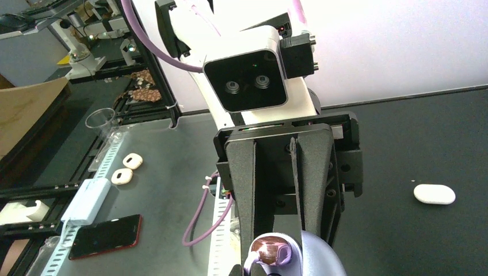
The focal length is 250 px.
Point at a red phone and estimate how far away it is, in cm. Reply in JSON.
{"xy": [109, 236], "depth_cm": 55.6}
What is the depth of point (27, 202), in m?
0.681
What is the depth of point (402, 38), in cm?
66.8
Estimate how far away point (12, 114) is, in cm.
228.1
